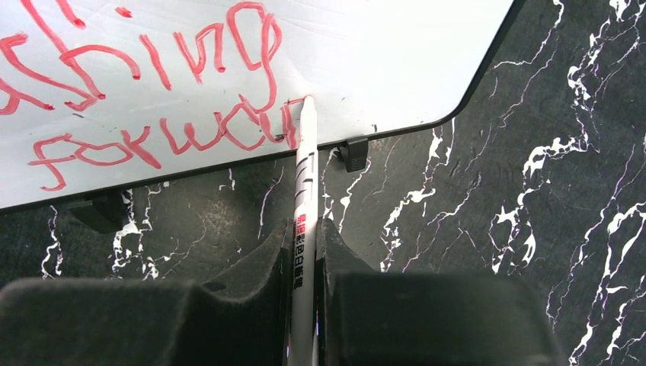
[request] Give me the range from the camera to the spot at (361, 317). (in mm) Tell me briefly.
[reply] 34mm from the camera.
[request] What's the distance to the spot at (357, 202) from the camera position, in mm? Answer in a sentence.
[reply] The spot at (357, 202) sits about 244mm away.
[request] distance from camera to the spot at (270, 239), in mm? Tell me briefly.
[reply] 114mm from the camera.
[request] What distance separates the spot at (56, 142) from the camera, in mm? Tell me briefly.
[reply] Approximately 146mm.
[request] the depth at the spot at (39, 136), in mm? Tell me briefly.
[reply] About 140mm.
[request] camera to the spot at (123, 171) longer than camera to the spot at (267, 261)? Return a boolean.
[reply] True
